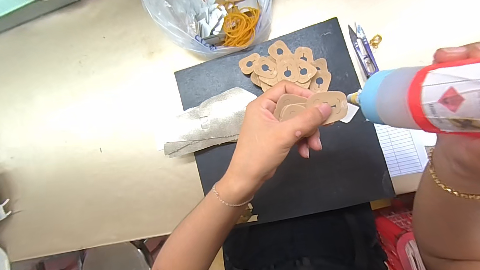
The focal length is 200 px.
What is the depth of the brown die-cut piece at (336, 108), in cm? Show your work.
Endpoints: (306, 106), (347, 106)
True size ≈ 4.1 cm
Apparent size = 347 − 306 = 41 px
Distance from the camera = focal length × true size ÷ apparent size = 200 × 4.1 ÷ 41 = 20.0 cm
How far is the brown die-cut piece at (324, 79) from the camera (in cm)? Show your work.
Endpoints: (320, 70), (320, 92)
True size ≈ 3.6 cm
Apparent size = 92 − 70 = 22 px
Distance from the camera = focal length × true size ÷ apparent size = 200 × 3.6 ÷ 22 = 32.7 cm
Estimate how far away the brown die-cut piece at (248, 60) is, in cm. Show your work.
Endpoints: (239, 66), (260, 56)
True size ≈ 4.1 cm
Apparent size = √((260 − 239)² + (66 − 56)²) = 23 px
Distance from the camera = focal length × true size ÷ apparent size = 200 × 4.1 ÷ 23 = 35.7 cm
